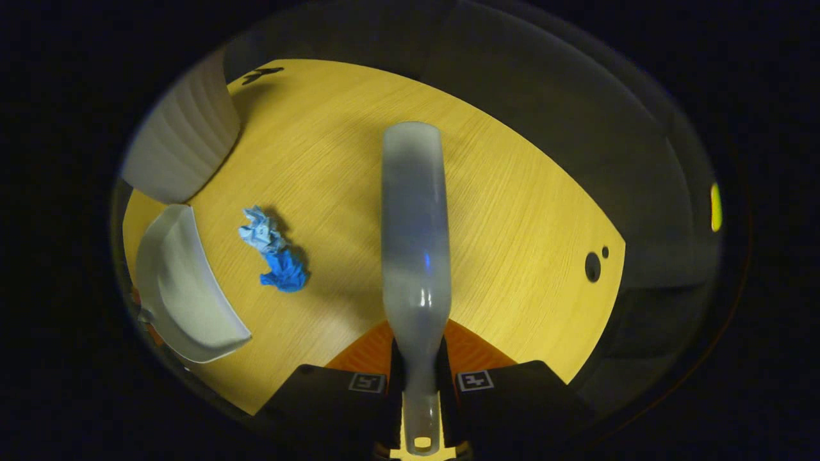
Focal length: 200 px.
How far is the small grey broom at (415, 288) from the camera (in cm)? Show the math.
Real span ≈ 3.4 cm
Edges: (383, 290), (451, 287)
Span in pixels = √((451 - 383)² + (290 - 287)²) = 68 px
Distance from the camera = focal length × real span / span in pixels = 200 × 3.4 / 68 = 10.0 cm
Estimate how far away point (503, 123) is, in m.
0.269
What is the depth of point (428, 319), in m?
0.091
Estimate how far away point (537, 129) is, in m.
0.235
